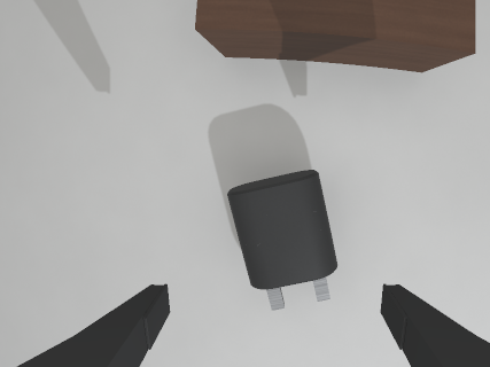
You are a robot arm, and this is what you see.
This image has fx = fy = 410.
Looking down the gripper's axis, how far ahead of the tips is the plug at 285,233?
3.6cm.
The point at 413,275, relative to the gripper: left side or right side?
Right.
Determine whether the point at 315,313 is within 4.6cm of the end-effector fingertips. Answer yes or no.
No.
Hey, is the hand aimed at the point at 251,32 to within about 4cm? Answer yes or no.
No.
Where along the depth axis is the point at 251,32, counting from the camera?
12.6cm.
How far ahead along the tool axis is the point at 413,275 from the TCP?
5.8cm.
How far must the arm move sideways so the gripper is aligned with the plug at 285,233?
Right: 0.4cm.
